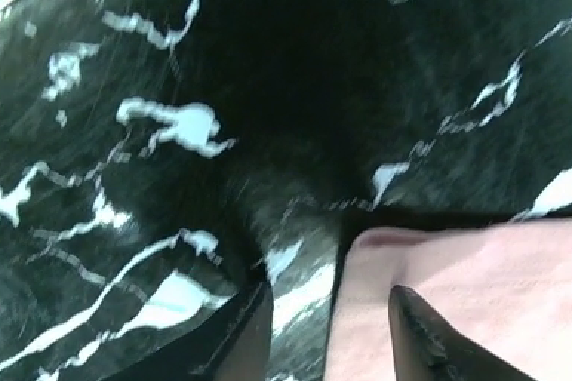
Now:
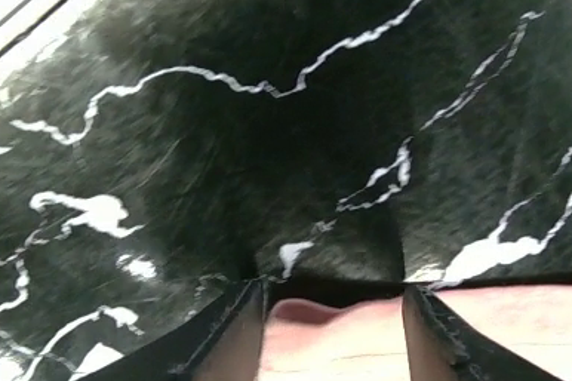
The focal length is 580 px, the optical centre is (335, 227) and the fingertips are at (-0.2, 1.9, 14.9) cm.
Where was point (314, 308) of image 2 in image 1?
[399, 237]
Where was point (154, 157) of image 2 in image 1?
[256, 65]
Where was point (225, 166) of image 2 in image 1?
[330, 78]
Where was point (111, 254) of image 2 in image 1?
[198, 172]
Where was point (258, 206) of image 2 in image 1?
[359, 124]
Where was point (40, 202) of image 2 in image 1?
[127, 113]
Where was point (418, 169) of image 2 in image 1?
[526, 89]
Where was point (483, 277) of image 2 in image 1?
[570, 208]
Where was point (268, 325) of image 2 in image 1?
[350, 255]
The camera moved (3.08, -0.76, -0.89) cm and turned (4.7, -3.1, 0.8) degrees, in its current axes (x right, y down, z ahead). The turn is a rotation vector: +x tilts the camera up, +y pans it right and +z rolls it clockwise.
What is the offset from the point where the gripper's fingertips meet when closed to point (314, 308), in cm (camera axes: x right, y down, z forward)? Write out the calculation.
Match in image 1: (399, 237)
Lens distortion: small
Corrected for the turn = (399, 237) rotated by (-4.7, 3.1, -0.8) degrees = (432, 284)
Shift in x = 432 - 314 = 118 px
Pixels from centre = 432 - 335 = 97 px
Depth = (focal length × move right - pixels from centre × move ahead) / shift = (580 × 3.08 - 97 × (-0.89)) / 118 = (1786.4 - (-86.33)) / 118 = 1872.73 / 118 = 15.9 cm
Right of the camera = (x - centre x) × depth / focal length = (314 - 335) × 15.9 / 580 = -0.6 cm
Down from the camera = (y - centre y) × depth / focal length = (308 - 227) × 15.9 / 580 = 2.2 cm
From the fingertips = (right, down, depth) - fingertips = (-0.6, 2.2, 15.9) - (-0.2, 1.9, 14.9) = (-0.4, 0.3, 1.0) cm
Between the fingers? yes
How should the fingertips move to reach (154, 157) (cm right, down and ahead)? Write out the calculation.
Match in image 1: (256, 65)
Lens distortion: small
Corrected for the turn = (256, 65) rotated by (-4.7, 3.1, -0.8) degrees = (287, 117)
Shift in x = 287 - 154 = 133 px
Pixels from centre = 287 - 335 = -48 px
Depth = (focal length × move right - pixels from centre × move ahead) / shift = (580 × 3.08 - (-48) × (-0.89)) / 133 = (1786.4 - 42.72) / 133 = 1743.68 / 133 = 13.1 cm
Right of the camera = (x - centre x) × depth / focal length = (154 - 335) × 13.1 / 580 = -4.1 cm
Down from the camera = (y - centre y) × depth / focal length = (157 - 227) × 13.1 / 580 = -1.6 cm
From the fingertips = (right, down, depth) - fingertips = (-4.1, -1.6, 13.1) - (-0.2, 1.9, 14.9) = (-3.9, -3.5, -1.8) cm
Between the fingers? no
